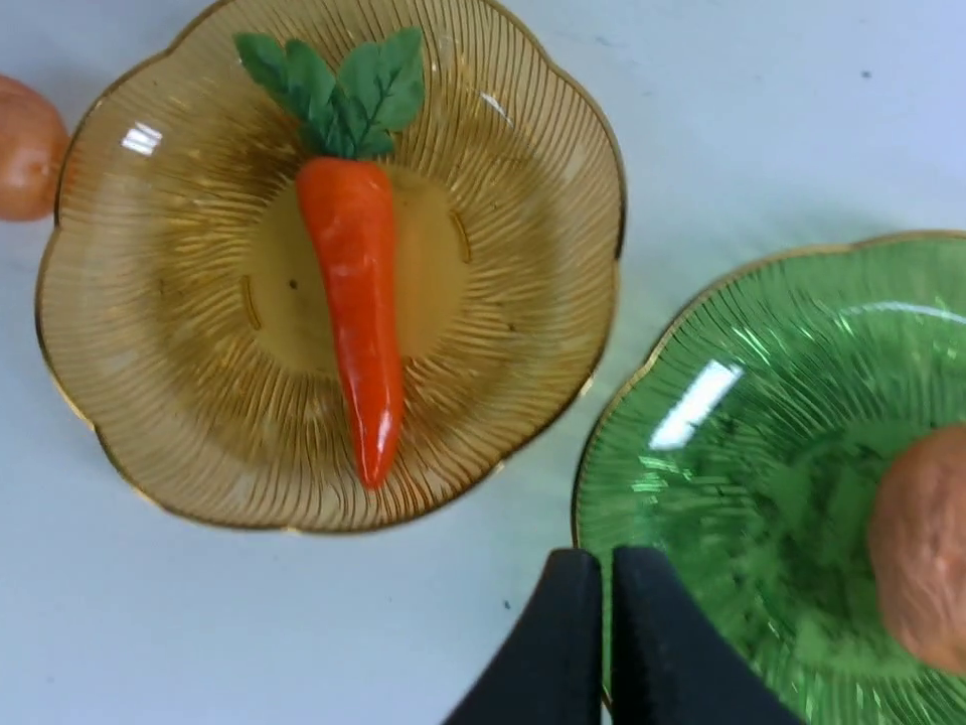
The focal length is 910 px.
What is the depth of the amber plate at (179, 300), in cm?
36.7
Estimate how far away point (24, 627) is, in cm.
39.6
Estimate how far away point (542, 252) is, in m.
0.38
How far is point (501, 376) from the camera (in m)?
0.38
